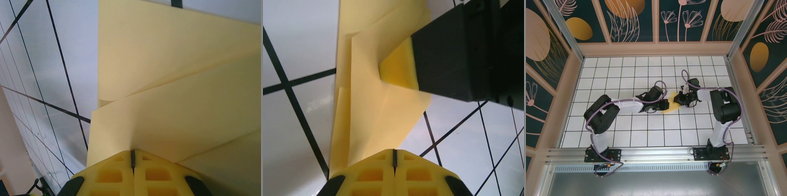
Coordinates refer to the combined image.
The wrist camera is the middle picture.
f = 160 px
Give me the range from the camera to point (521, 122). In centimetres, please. About 31 cm.
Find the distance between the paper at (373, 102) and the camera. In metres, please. It's 0.13 m away.
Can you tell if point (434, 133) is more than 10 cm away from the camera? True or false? True
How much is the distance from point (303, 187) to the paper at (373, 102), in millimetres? Approximately 73 mm.
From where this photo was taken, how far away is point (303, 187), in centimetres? Close to 10 cm.
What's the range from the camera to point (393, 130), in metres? Roughly 0.14 m from the viewpoint.
